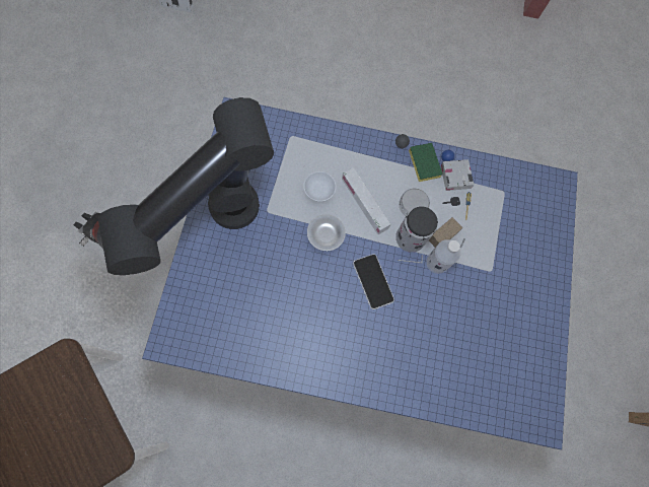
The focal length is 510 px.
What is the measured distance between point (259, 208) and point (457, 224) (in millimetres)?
566

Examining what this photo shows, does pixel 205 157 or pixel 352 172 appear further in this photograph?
pixel 352 172

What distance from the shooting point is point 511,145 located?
2.36 meters

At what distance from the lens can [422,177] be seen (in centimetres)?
149.7

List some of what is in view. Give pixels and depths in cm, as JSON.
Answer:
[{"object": "phone", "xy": [373, 281], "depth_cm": 141.2}, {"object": "bowl", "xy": [326, 232], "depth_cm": 144.9}, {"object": "sponge", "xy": [425, 161], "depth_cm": 151.2}, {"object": "bottle", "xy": [443, 256], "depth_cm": 132.3}]

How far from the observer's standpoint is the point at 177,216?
42.23 inches

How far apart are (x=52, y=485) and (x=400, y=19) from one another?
2.40 metres

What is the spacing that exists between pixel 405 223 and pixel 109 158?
1.49m

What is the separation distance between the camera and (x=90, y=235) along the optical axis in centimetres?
114.5

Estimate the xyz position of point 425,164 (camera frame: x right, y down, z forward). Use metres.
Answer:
(0.299, -0.233, 1.509)

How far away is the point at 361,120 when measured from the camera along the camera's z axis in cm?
235.6

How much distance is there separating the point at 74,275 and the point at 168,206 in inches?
48.97

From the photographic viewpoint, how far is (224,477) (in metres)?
1.87

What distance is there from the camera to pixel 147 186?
219.9 centimetres

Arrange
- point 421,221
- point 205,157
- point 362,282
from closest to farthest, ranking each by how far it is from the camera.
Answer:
point 205,157 → point 421,221 → point 362,282

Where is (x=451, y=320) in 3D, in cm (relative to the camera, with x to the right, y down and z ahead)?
(35.0, 21.1, 140.0)

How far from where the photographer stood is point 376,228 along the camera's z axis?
4.726 ft

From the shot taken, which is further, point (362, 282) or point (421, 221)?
point (362, 282)
